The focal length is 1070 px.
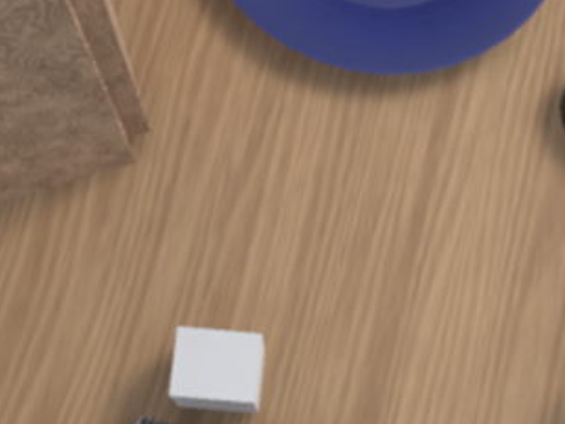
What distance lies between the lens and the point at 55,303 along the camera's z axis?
0.514 metres

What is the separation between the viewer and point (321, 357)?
50.4 centimetres

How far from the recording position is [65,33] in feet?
1.304

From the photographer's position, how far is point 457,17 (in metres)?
0.544

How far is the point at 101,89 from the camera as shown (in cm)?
44.7
